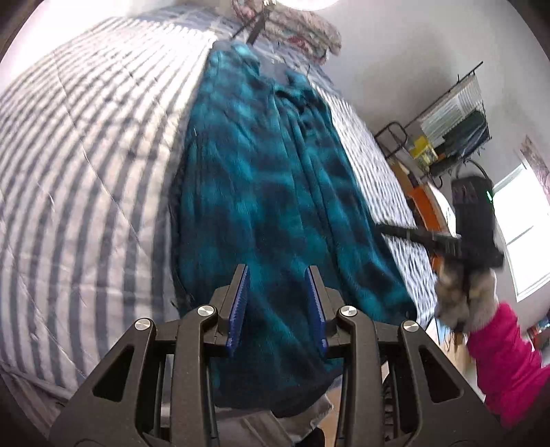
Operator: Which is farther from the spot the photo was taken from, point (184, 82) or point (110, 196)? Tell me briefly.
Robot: Point (184, 82).
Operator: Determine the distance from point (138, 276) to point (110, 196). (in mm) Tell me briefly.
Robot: ~73 millimeters
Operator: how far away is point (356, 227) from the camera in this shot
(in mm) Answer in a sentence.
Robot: It's roughly 252 millimeters from the lens.
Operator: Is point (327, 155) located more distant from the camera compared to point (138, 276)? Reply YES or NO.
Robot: YES
